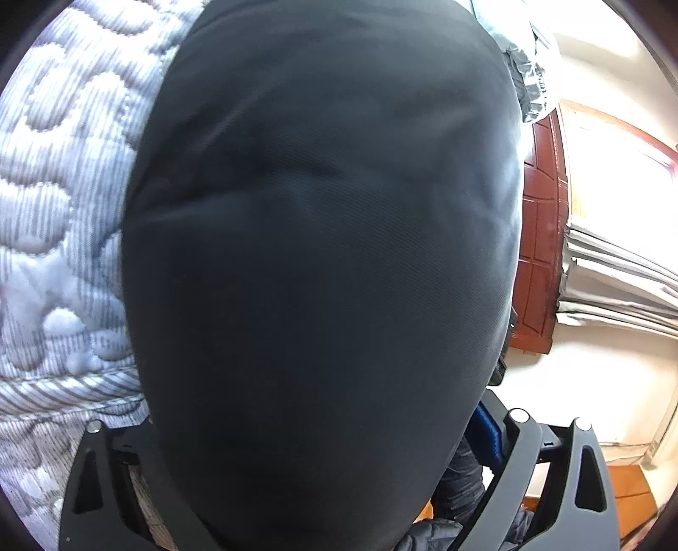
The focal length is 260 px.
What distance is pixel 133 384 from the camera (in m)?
0.069

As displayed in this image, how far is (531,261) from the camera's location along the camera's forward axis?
1081 millimetres

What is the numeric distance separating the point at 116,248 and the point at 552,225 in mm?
1598

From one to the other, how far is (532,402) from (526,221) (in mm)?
1021

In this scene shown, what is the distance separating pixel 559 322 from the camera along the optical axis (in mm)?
967

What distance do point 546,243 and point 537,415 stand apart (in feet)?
3.260

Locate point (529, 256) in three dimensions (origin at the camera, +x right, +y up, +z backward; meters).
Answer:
(0.991, 0.166, -1.083)

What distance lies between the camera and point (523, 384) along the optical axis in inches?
44.01

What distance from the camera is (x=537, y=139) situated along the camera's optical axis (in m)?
0.992

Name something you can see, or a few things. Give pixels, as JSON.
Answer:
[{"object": "window", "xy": [626, 139]}]

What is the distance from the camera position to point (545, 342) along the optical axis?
1.048 meters

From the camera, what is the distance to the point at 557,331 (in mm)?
1037

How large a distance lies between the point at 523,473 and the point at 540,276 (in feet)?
4.731

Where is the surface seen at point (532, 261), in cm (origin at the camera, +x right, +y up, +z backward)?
(101.2, 14.0, -107.8)

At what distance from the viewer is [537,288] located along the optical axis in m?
1.074
